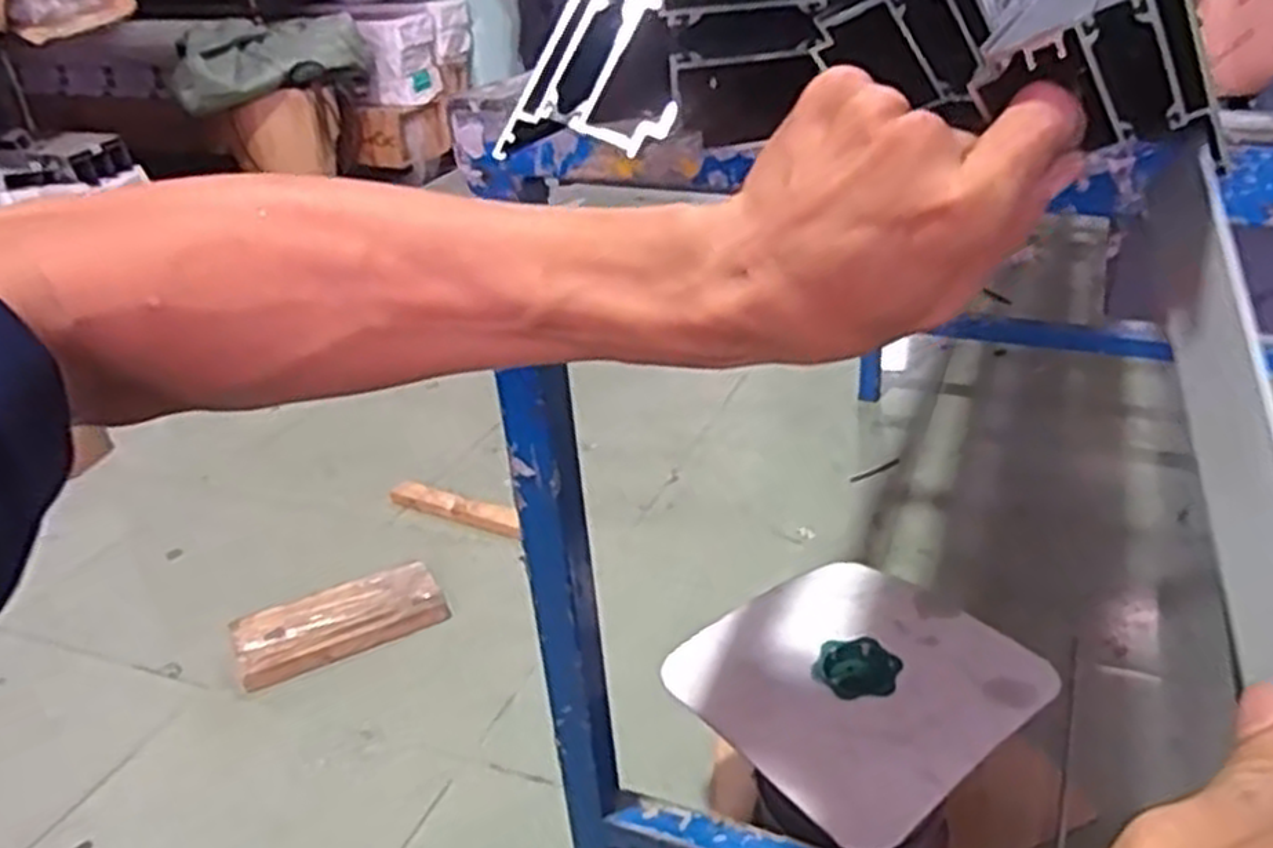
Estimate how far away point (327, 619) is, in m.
1.363
